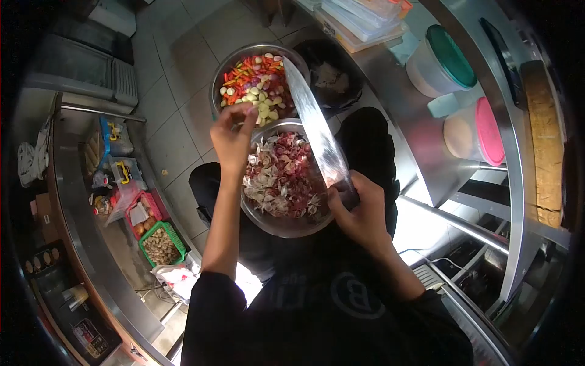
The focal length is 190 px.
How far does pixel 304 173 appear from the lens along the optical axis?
1.665ft

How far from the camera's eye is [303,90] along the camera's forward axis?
22.0cm

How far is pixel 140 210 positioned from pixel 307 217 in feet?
3.375

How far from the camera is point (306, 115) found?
0.809ft

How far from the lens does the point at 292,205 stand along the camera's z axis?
521 millimetres

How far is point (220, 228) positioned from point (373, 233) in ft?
0.893

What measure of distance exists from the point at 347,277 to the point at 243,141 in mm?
302

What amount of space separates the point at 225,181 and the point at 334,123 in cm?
61.7

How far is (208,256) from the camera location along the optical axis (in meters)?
0.329

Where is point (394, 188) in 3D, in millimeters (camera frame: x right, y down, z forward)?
(268, 10, 435)

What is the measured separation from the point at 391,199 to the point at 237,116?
423mm

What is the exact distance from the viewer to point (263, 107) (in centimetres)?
46.2

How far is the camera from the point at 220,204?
0.330 metres

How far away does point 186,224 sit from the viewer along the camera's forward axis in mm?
1113

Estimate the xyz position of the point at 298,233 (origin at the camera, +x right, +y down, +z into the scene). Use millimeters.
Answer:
(16, 122, 449)

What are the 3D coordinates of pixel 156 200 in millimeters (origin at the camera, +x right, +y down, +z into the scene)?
(-832, 101, 928)

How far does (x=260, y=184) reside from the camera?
483 millimetres
